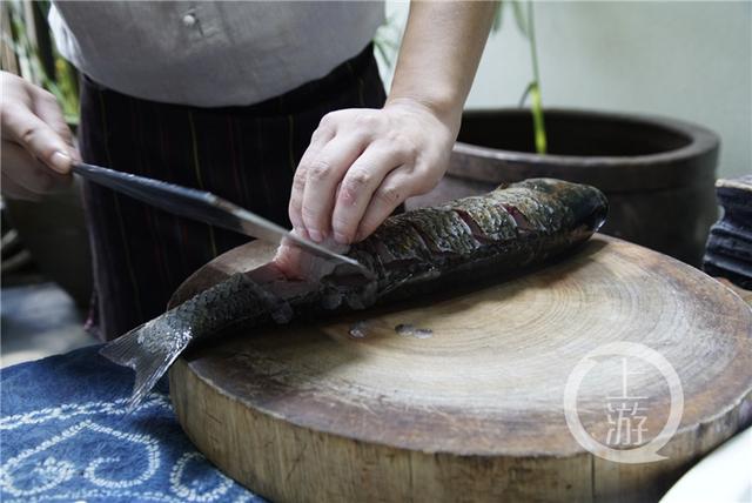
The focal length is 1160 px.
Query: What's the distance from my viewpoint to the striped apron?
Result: From the viewpoint of this photo, the striped apron is 1309 millimeters away.
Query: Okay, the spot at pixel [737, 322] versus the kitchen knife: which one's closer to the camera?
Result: Between the kitchen knife and the spot at pixel [737, 322], the nearer to the camera turns out to be the kitchen knife.
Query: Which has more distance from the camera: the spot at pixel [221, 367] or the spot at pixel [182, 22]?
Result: Between the spot at pixel [221, 367] and the spot at pixel [182, 22], the one that lies farther from the camera is the spot at pixel [182, 22].
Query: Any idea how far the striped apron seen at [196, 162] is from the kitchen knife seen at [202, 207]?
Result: A string stretched from the striped apron seen at [196, 162] to the kitchen knife seen at [202, 207] would measure 441 millimeters.
